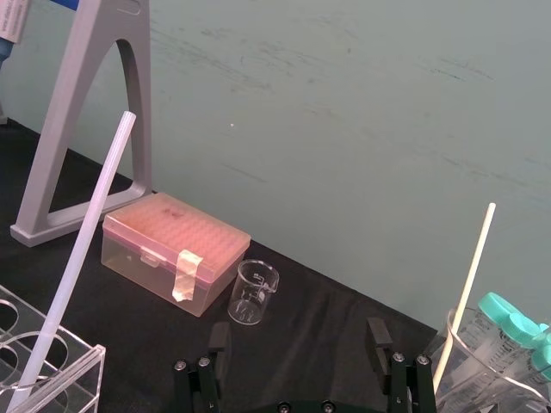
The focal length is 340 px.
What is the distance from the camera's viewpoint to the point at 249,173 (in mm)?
732

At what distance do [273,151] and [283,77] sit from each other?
146 mm

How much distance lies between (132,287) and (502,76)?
61.0 centimetres

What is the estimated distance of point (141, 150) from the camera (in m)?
0.40

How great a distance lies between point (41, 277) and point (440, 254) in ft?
2.07

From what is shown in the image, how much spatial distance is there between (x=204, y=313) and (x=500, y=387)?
236mm

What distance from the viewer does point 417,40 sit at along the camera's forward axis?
556 millimetres

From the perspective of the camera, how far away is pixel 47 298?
27.0 cm

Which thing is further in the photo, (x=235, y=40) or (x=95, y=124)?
(x=95, y=124)

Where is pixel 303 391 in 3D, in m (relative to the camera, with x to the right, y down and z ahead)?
(0.020, 0.146, 0.273)

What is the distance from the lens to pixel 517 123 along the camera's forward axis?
54.6 centimetres

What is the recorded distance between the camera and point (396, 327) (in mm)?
383

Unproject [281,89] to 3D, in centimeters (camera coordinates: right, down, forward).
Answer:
(0.4, -23.6, 65.3)

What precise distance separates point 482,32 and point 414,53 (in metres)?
0.10

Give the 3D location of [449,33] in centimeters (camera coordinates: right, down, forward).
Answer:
(27.5, -28.6, 53.9)

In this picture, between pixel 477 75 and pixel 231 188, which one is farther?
pixel 231 188

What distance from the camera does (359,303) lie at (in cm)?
40.1

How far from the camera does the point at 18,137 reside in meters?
0.48

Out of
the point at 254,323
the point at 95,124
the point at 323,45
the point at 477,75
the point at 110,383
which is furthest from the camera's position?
the point at 95,124

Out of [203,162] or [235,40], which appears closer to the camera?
[235,40]

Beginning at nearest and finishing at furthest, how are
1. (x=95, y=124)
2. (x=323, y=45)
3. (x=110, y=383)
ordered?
1. (x=110, y=383)
2. (x=323, y=45)
3. (x=95, y=124)

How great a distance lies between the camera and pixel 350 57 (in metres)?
0.60

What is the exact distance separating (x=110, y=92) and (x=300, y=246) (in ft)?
1.81
